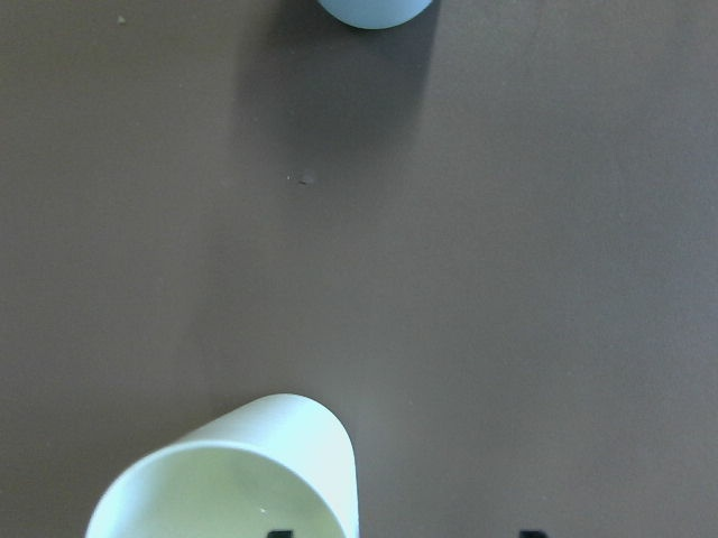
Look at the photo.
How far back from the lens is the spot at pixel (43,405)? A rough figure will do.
~23 centimeters
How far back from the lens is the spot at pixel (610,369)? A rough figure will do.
~21 centimeters
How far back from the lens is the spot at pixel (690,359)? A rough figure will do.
~21 centimeters
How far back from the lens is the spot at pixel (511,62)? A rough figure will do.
~21 centimeters
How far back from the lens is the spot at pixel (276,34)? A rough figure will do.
~22 centimeters
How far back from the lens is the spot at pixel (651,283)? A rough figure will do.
~21 centimeters
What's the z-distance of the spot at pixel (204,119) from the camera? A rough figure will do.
~22 centimeters
